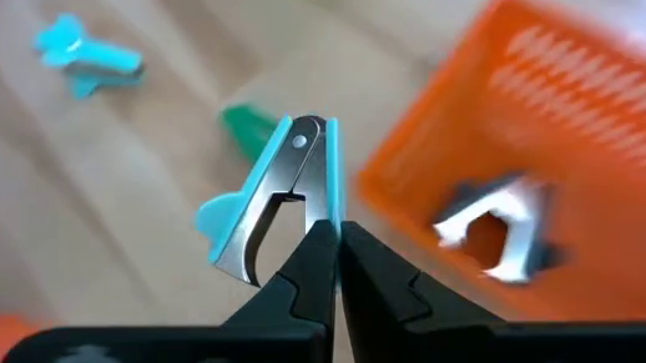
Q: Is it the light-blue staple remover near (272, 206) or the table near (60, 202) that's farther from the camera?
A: The table.
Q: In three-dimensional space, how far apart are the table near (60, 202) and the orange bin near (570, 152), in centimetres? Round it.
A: Somewhere around 28 centimetres.
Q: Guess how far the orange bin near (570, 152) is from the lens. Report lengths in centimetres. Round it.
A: Maybe 20 centimetres.
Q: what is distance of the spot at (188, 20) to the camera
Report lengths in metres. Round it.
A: 0.26 metres, roughly.
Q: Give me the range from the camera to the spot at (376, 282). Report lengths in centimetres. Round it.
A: It's roughly 7 centimetres from the lens.
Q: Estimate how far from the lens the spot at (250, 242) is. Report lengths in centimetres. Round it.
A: It's 13 centimetres away.
